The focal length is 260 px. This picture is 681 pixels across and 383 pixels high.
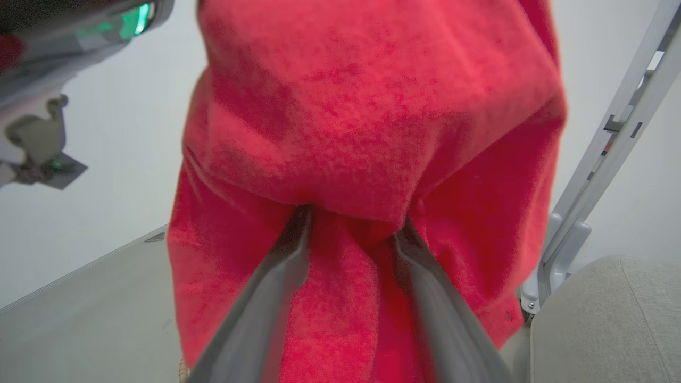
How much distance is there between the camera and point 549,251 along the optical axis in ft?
2.278

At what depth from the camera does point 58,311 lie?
0.576 meters

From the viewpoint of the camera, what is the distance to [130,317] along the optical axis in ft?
1.915

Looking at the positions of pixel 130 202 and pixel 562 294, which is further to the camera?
pixel 130 202

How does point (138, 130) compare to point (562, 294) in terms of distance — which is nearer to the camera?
point (562, 294)

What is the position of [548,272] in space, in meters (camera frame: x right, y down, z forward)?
(0.565, 0.221, 0.689)

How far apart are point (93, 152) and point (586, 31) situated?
1072 mm

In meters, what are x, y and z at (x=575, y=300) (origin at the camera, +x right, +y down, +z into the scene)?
(0.377, 0.176, 0.402)

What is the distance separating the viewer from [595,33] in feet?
1.657

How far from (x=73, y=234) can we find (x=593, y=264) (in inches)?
40.90

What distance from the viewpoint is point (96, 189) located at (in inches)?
22.44

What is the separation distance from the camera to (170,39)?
593 millimetres

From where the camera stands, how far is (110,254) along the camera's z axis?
25.11 inches

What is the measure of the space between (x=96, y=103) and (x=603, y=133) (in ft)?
3.604

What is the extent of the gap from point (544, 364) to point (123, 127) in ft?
3.056

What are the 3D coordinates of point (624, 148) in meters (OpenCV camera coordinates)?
(0.629, -0.092, 0.548)

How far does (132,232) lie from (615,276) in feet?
3.266

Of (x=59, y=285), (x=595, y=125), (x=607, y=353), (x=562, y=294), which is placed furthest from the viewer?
(x=59, y=285)

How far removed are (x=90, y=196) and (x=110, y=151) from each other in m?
0.109

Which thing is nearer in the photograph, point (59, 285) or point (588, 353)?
point (588, 353)

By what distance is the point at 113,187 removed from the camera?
0.599 m

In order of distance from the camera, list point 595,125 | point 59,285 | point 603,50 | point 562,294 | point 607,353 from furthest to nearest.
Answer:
point 59,285 > point 595,125 > point 603,50 > point 562,294 > point 607,353

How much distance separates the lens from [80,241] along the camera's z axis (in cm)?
57.3
